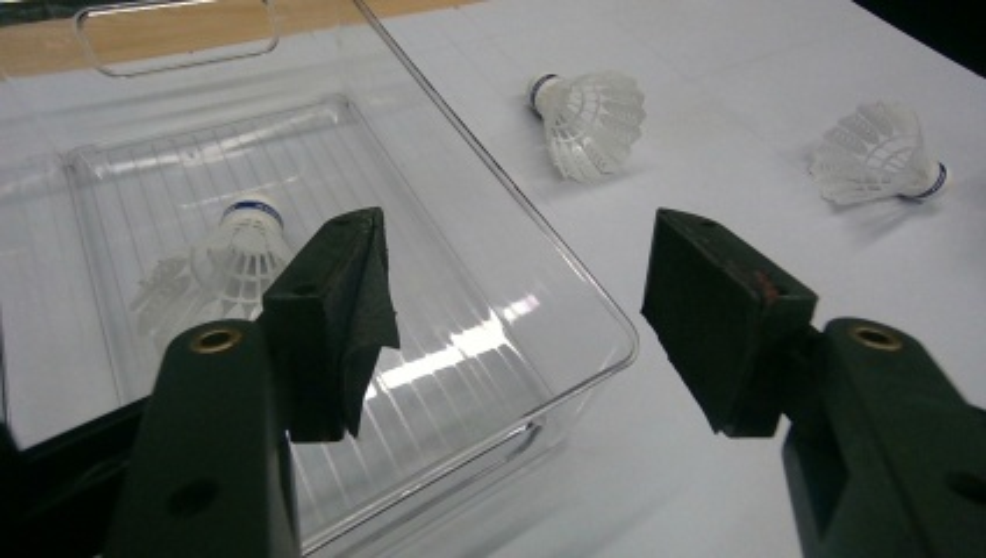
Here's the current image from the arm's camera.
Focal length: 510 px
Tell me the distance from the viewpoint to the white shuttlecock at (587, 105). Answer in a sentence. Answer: I'd estimate 11in.
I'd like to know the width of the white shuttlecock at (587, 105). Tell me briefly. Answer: Around 2in across.
